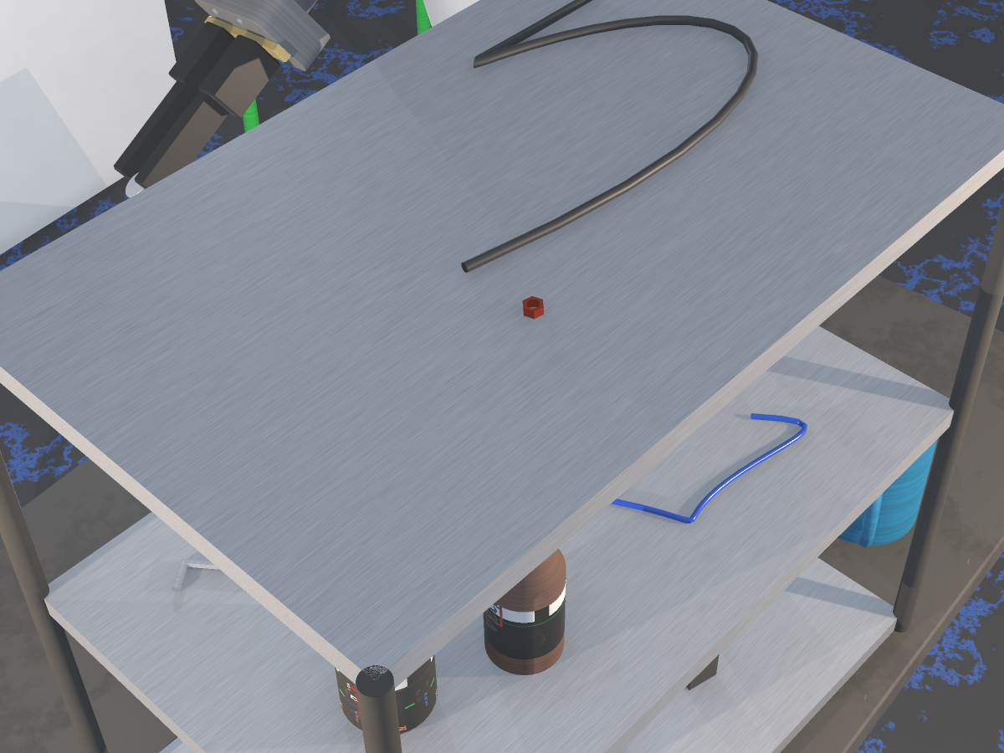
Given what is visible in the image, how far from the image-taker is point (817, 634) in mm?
1144

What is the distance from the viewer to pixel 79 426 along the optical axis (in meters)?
0.689

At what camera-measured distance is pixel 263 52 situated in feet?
3.228

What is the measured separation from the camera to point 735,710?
3.602ft

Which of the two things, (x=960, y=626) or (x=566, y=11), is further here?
(x=960, y=626)

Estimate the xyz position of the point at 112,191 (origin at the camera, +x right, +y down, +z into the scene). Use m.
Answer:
(-0.744, -0.354, 2.953)

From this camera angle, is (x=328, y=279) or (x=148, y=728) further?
(x=148, y=728)

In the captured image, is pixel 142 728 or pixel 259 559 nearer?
pixel 259 559

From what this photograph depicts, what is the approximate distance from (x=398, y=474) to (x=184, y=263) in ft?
0.596

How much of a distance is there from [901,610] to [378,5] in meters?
2.541

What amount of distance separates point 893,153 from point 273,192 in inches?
12.96

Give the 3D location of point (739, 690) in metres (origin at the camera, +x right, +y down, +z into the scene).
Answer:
(0.170, 0.226, 1.110)

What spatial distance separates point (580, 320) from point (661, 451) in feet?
0.275

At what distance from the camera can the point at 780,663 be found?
1126 millimetres

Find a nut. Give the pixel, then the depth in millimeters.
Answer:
[533,303], 740 millimeters

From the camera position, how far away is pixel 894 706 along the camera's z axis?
2111mm

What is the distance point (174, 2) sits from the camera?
3434mm

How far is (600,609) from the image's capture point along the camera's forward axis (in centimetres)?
88.8
